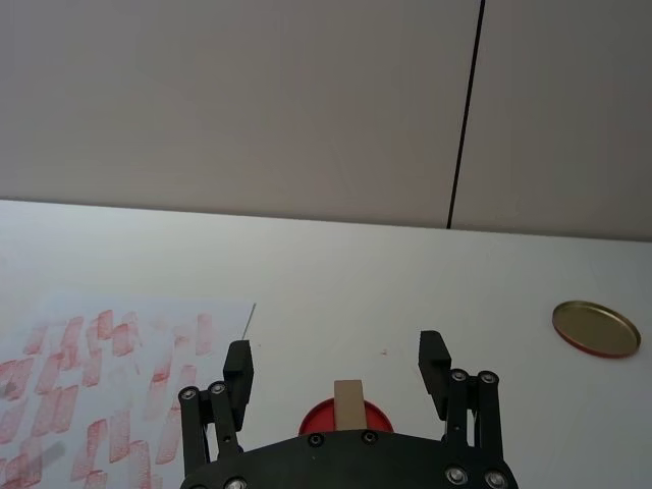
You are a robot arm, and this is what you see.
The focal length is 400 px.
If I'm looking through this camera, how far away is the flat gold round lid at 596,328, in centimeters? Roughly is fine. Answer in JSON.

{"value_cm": 34}

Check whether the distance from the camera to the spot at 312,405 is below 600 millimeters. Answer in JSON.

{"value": true}

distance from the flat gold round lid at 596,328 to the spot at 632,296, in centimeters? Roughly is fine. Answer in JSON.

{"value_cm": 7}

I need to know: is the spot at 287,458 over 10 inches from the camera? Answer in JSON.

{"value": false}

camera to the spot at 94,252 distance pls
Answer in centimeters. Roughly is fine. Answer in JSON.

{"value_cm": 45}

